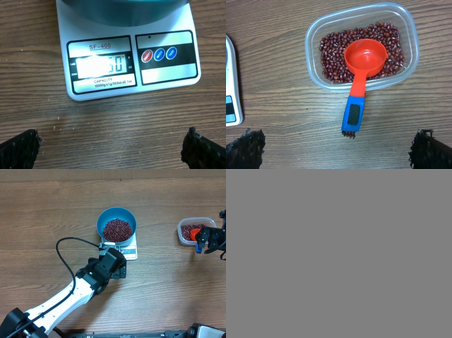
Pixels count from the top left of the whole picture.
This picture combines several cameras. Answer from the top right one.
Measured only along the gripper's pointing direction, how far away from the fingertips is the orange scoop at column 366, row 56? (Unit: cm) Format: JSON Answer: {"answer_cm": 18.3}
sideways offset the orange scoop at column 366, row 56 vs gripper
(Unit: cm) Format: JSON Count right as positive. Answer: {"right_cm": 4.2}
